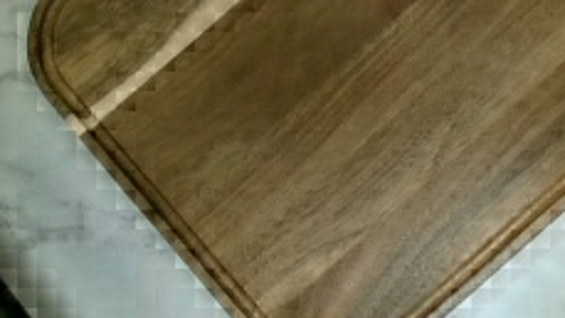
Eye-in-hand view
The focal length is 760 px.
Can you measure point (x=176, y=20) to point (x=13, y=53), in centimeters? ~10.9 cm
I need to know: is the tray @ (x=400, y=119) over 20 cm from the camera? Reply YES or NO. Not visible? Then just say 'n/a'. YES
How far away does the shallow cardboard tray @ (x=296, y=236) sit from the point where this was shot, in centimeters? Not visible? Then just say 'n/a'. n/a
